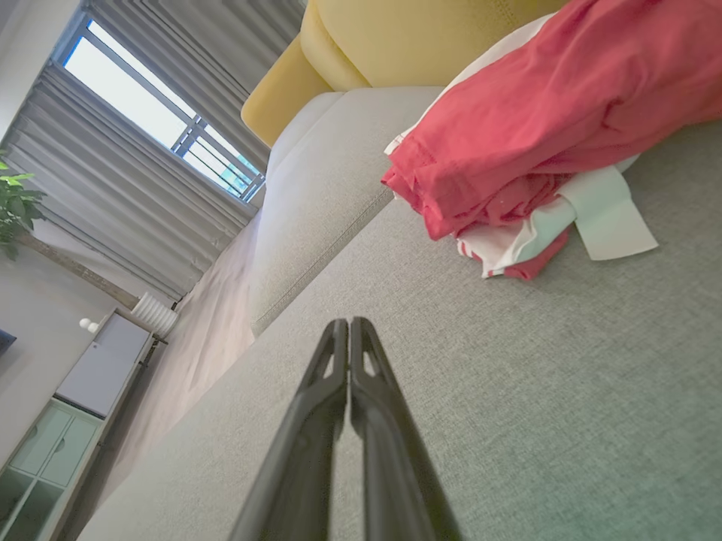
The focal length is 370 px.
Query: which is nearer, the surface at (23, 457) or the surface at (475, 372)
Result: the surface at (475, 372)
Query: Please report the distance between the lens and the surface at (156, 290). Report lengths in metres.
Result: about 3.79 meters
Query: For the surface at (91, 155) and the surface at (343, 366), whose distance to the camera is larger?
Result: the surface at (91, 155)
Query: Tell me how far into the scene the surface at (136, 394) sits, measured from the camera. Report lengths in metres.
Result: about 2.62 meters
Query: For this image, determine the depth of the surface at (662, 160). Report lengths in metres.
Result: about 0.19 meters
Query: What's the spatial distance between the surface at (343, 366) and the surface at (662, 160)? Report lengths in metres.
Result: about 0.20 meters
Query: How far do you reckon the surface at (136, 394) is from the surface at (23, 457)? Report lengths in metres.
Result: about 0.99 meters
